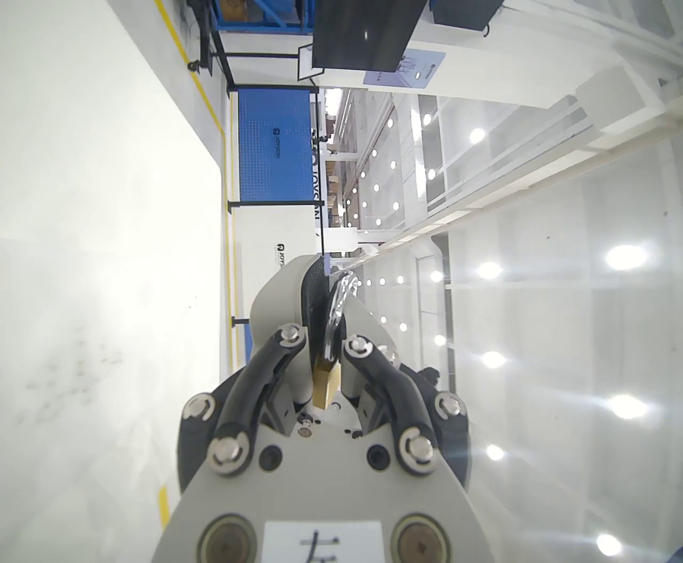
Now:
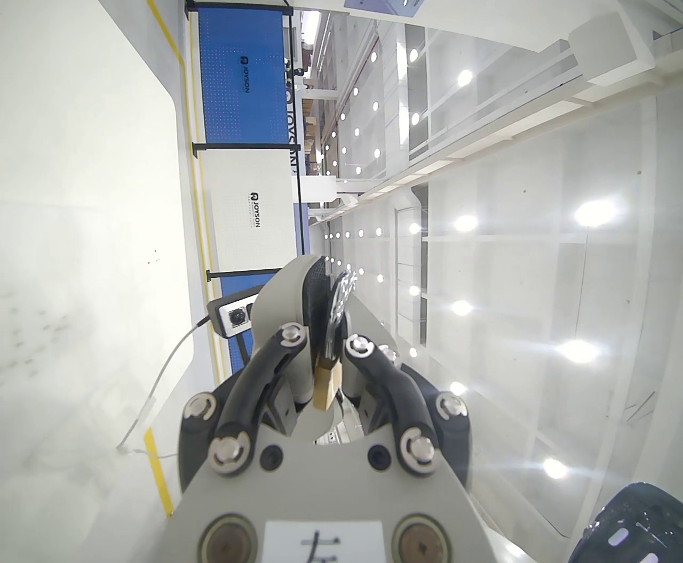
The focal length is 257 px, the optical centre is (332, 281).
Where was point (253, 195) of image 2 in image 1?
[279, 246]
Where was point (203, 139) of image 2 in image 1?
[237, 198]
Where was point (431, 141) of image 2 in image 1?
[448, 193]
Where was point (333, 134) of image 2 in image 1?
[354, 190]
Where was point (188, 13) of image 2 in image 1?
[229, 93]
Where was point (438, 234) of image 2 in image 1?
[461, 282]
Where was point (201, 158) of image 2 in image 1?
[235, 214]
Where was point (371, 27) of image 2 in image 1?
[387, 98]
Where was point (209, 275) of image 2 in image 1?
[234, 321]
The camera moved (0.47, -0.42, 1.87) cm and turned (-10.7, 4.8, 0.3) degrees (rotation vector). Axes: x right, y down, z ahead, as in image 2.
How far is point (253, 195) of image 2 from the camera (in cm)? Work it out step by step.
Same point in image 1: (279, 246)
Lens distortion: small
Without the rotation = (279, 246) rotated by (10.7, -4.8, -0.3) degrees = (253, 194)
Disparity in y = 194 - 195 = -1 px, too small to triangulate
Estimated depth ≈ 231.0 cm
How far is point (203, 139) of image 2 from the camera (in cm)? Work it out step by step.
Same point in image 1: (237, 198)
Lens distortion: small
Without the rotation = (237, 198) rotated by (10.7, -4.8, -0.3) degrees = (202, 137)
Disparity in y = 137 - 139 = -2 px, too small to triangulate
Estimated depth ≈ 227.0 cm
